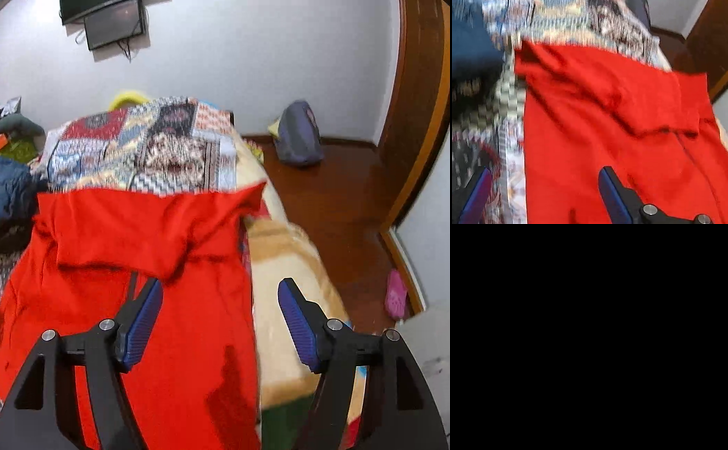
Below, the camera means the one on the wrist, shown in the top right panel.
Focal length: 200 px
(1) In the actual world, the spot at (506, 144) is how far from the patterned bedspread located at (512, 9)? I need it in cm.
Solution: 39.9 cm
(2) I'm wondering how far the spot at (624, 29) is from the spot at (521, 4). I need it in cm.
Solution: 30.7 cm
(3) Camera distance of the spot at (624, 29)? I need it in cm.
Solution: 56.5 cm
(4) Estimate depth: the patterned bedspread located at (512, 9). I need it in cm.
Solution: 45.4 cm
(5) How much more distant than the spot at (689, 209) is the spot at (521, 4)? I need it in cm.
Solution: 23.5 cm
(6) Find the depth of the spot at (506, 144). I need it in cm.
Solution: 24.1 cm
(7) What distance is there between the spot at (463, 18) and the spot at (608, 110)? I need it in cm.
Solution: 24.7 cm
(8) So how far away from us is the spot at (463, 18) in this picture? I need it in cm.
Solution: 20.9 cm
